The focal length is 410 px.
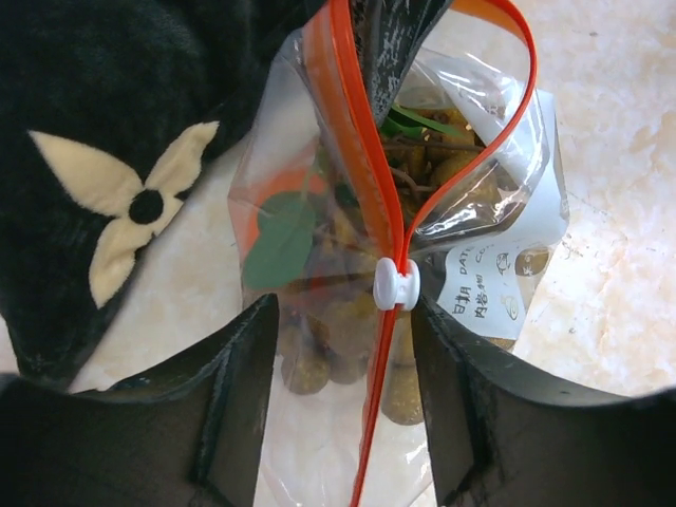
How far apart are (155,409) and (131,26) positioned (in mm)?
272

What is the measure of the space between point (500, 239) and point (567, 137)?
0.257 m

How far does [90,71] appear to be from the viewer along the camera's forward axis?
24.5 cm

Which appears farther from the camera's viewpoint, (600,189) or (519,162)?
(600,189)

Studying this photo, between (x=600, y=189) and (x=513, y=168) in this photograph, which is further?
(x=600, y=189)

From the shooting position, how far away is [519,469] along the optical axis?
0.201 ft

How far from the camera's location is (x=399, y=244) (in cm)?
12.0

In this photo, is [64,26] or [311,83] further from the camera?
[64,26]

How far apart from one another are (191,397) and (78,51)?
0.257 metres

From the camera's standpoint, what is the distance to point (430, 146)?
15.1cm

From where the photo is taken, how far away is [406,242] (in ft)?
0.395

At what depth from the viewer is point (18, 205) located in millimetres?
245

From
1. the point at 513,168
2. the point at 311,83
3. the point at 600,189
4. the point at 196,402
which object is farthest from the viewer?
the point at 600,189

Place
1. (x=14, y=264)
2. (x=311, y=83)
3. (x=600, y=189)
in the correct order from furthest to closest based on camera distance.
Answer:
(x=600, y=189), (x=14, y=264), (x=311, y=83)

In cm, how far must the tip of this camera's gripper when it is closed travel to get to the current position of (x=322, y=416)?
19.2

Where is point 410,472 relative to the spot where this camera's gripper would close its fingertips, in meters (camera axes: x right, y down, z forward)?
(0.047, 0.139, 0.146)

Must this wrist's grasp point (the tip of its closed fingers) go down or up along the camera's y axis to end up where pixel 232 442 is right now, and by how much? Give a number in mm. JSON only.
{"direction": "down", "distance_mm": 23}

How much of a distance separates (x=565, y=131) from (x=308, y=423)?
315 mm

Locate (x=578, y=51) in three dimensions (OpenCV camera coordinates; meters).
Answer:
(0.206, -0.178, 0.359)

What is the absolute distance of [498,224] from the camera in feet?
0.447

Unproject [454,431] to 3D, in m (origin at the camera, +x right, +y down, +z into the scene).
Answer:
(0.025, 0.040, 0.092)

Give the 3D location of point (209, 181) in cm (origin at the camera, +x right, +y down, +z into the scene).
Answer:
(-11.9, -6.5, 36.6)

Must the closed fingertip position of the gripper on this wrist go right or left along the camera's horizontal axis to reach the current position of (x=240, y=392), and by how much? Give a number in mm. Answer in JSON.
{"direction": "left", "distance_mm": 26}

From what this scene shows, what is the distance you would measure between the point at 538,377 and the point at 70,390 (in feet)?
1.234

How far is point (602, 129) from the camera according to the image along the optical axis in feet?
1.115

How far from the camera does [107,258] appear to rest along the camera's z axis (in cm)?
30.7

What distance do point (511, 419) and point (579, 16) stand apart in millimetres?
430
